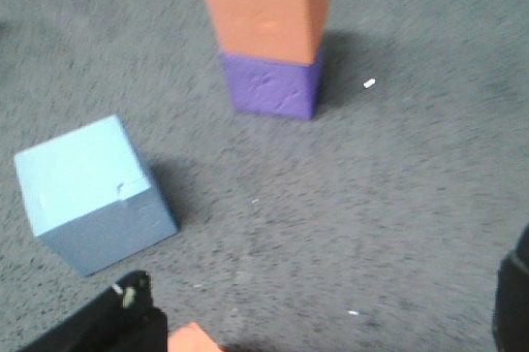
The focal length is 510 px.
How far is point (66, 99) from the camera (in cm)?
39.6
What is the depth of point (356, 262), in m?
0.31
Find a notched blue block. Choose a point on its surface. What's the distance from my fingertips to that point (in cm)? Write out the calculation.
Where the fingertips would meet: at (329, 304), depth: about 11.7 cm
Notched blue block: at (86, 191), depth: about 28.0 cm
Forward = object depth - fingertip depth = 28.0 - 11.7 = 16.3 cm
Right of the fingertips: about -12.9 cm
Down from the fingertips: about -1.7 cm
Total distance = sqrt(forward^2 + right^2 + down^2) = sqrt(16.3^2 + (-12.9)^2 + (-1.7)^2) = 20.9 cm
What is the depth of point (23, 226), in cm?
33.7
